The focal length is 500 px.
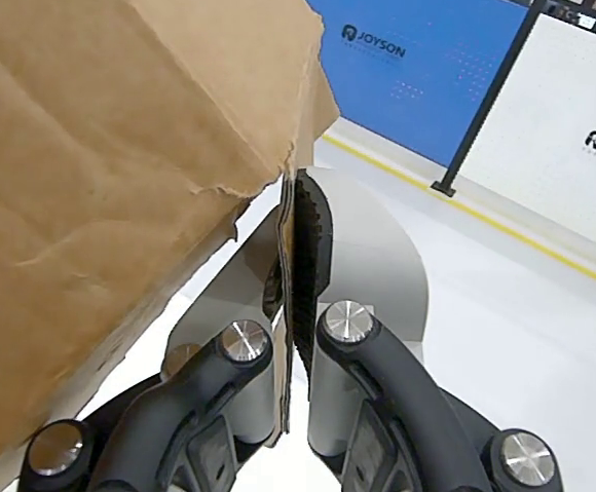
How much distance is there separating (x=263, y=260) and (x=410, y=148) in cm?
316.9

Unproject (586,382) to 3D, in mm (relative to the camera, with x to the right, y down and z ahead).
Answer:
(1021, 507, 1802)

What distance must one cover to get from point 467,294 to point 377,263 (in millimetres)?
2061

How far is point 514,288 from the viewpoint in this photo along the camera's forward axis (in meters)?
2.19

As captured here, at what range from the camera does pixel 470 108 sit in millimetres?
2856

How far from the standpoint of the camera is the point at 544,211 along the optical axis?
114.08 inches

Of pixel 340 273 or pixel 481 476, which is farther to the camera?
pixel 340 273

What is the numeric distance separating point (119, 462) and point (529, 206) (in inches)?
126.33

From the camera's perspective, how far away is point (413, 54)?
2882mm

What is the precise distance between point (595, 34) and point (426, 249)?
4.828 ft

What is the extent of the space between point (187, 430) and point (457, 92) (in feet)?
10.05

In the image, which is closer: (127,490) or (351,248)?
(127,490)

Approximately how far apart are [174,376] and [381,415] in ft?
0.10

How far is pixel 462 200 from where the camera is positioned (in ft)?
9.30

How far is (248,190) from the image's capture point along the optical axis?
0.307 ft

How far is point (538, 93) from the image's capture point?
8.632ft

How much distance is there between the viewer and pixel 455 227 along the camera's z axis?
2.53 metres

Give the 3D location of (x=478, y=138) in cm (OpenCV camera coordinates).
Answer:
(101.7, -62.3, 288.3)

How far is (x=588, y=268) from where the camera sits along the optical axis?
2630 millimetres

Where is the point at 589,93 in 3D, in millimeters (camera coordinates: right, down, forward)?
(1514, -793, 2515)
